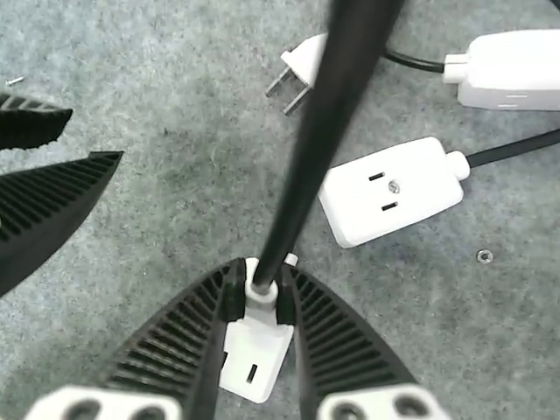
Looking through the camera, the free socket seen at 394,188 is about 0.149 m away.
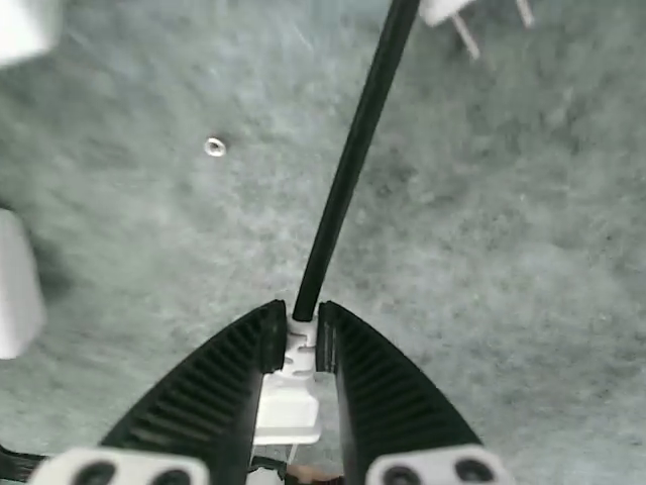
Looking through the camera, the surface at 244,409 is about 0.091 m away.
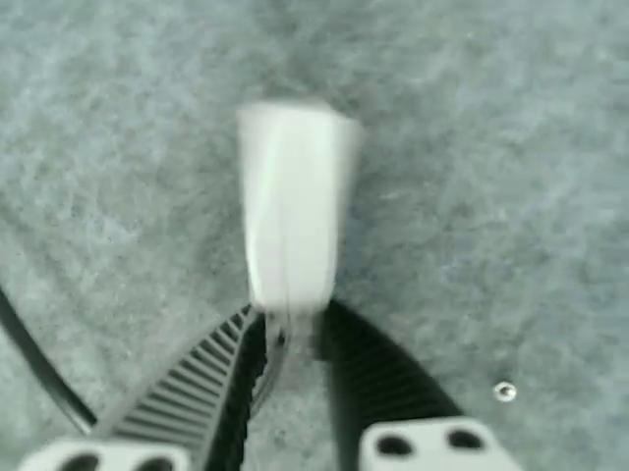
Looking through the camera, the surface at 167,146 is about 0.133 m away.
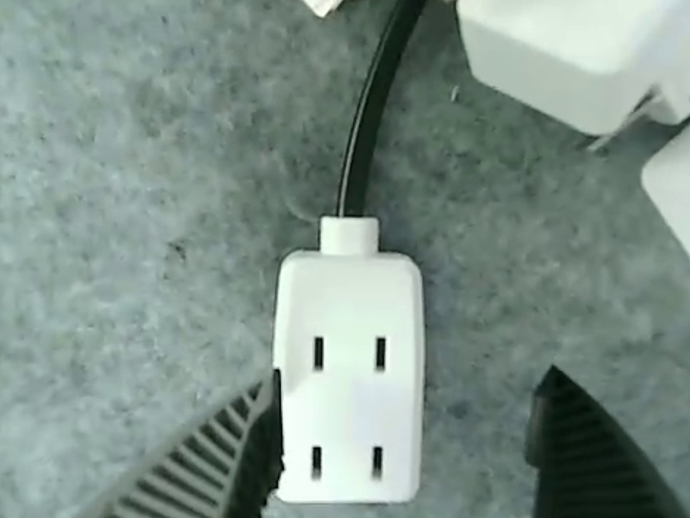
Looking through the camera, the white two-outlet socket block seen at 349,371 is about 0.119 m away.
